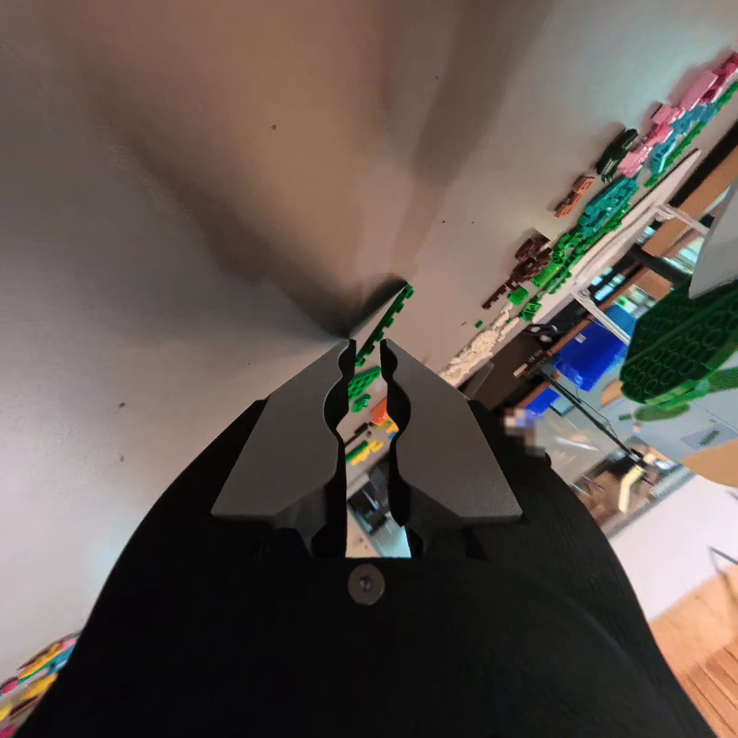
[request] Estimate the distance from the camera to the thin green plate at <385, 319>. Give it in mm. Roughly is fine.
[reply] 147
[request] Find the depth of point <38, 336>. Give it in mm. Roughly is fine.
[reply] 65
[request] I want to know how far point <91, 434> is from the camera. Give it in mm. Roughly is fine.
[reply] 94
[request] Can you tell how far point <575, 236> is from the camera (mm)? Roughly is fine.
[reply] 266
